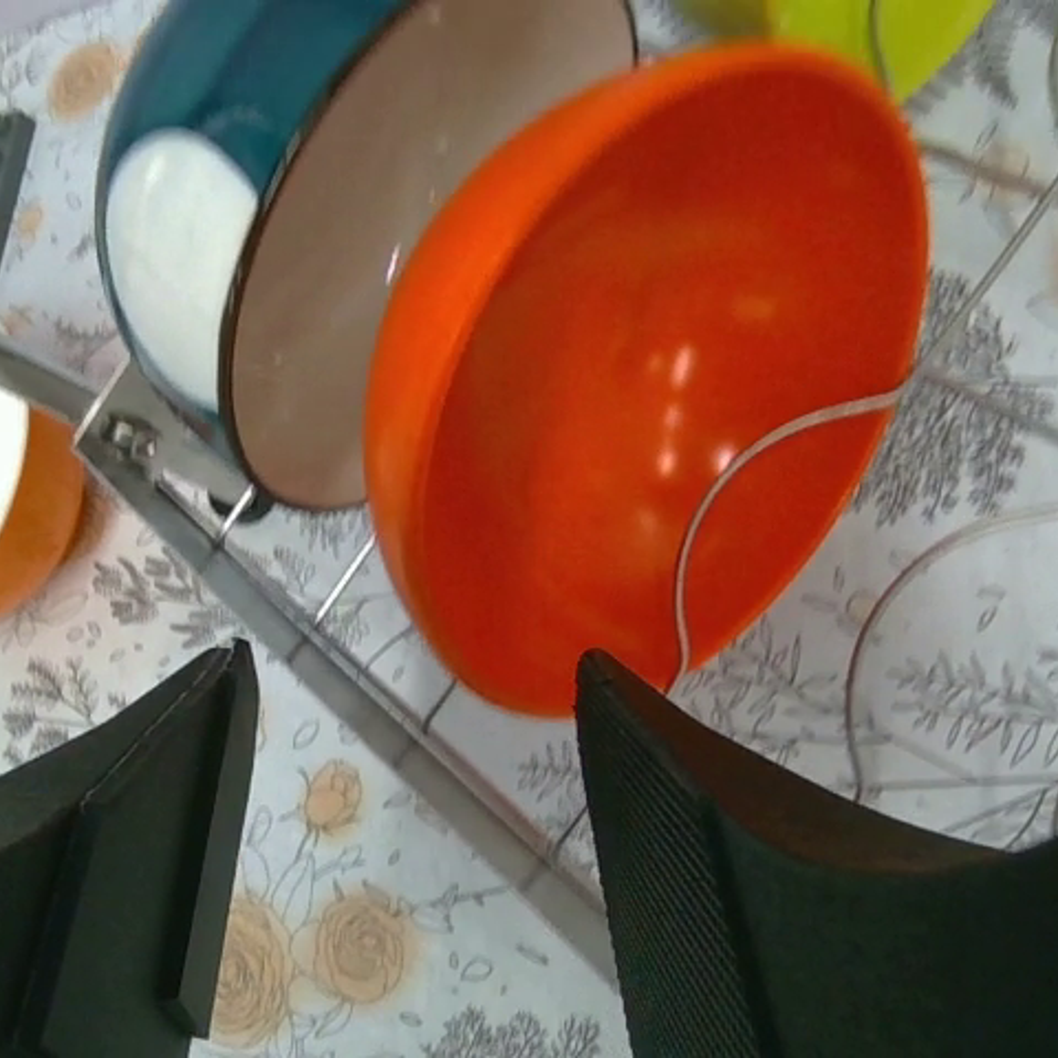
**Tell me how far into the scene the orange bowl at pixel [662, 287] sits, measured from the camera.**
166 millimeters.

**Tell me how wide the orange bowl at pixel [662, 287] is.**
99 millimeters.

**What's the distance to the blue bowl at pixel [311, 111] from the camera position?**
131 millimeters.

